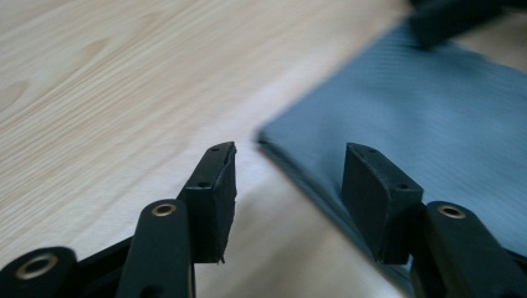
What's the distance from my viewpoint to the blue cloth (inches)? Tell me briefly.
The depth is 5.2 in.
